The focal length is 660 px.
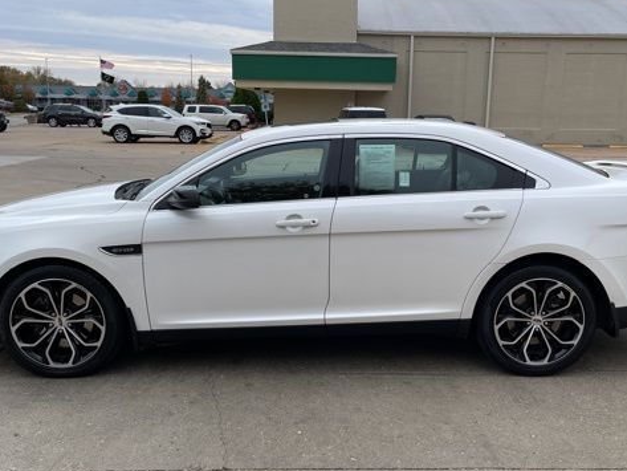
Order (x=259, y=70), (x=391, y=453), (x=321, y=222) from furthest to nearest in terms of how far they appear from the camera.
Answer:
(x=259, y=70)
(x=321, y=222)
(x=391, y=453)

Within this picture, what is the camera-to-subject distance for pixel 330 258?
412cm

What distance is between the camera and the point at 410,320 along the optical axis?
4.23m

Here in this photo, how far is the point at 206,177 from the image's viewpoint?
13.9 ft

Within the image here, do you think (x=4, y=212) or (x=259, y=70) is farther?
(x=259, y=70)

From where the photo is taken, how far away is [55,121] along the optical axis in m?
52.2

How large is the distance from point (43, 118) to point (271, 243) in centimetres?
5576

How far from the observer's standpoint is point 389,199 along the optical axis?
4154 mm

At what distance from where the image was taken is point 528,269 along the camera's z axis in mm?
4143

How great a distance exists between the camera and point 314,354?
15.4 ft

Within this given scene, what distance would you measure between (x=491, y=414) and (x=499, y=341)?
2.07 feet

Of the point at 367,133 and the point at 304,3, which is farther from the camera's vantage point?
the point at 304,3

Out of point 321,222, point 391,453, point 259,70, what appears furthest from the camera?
point 259,70

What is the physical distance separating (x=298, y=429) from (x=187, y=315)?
3.53 ft

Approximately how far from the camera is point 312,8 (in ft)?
106

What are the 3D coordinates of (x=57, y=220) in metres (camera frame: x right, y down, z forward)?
(-1.60, -0.09, 4.21)

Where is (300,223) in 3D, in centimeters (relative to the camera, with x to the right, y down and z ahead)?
(-8, -7, 406)

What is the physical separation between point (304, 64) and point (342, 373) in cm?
2589

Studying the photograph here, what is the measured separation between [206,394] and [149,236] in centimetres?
103

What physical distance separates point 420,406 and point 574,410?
0.88 metres

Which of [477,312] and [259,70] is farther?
[259,70]

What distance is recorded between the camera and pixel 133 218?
4154mm

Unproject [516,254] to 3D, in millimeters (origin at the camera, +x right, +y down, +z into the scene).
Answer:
(1265, 116, 4111)
